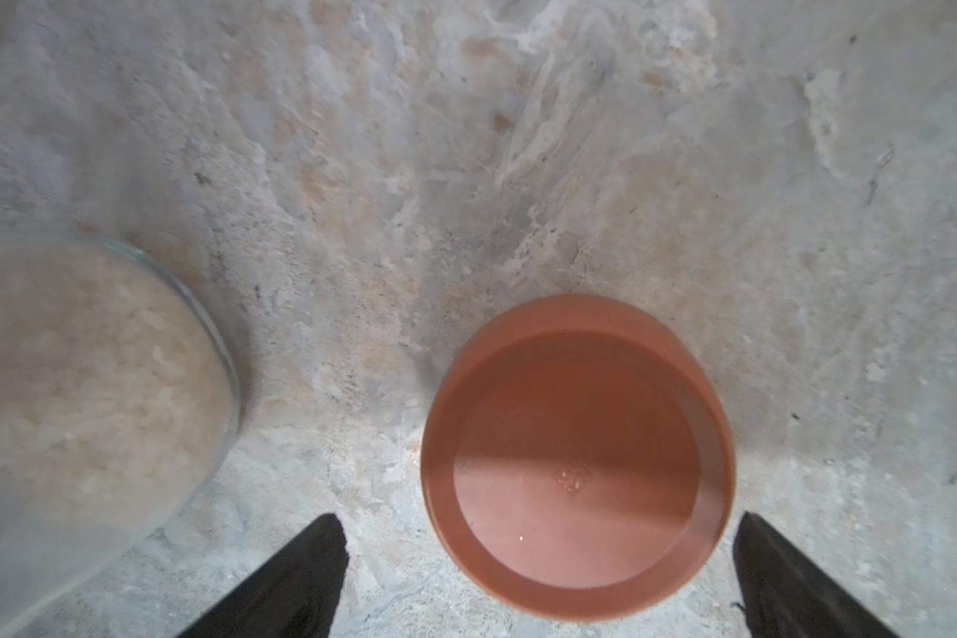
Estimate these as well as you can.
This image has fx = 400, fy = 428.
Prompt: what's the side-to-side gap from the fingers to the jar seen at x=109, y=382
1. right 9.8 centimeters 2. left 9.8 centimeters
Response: 2.

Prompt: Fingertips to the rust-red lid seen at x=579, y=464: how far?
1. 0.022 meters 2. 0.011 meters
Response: 1.

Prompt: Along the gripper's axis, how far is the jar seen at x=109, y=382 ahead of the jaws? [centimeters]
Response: 1.1 centimeters

